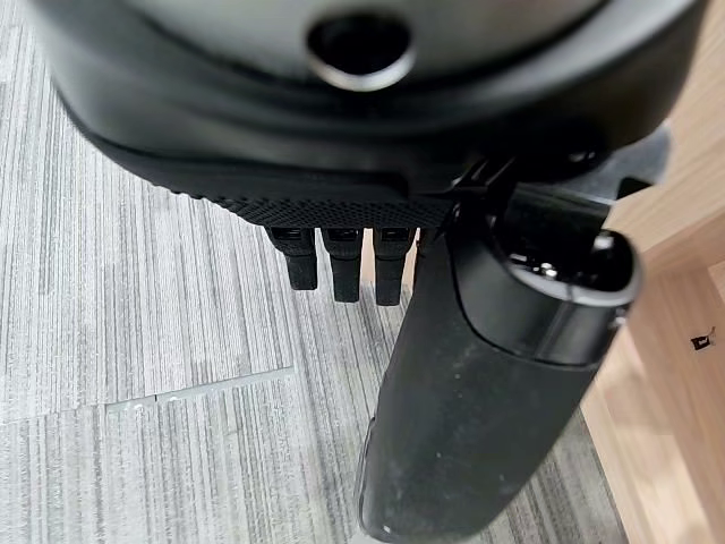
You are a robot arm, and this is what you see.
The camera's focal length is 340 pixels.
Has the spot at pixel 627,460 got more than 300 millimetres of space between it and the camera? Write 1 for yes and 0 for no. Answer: 1
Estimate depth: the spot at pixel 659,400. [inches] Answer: about 24.5 inches
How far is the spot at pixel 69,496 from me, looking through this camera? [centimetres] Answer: about 52.9 centimetres
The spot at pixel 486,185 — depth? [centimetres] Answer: about 6.0 centimetres
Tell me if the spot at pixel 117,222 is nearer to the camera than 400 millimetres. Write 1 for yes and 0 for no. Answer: 0
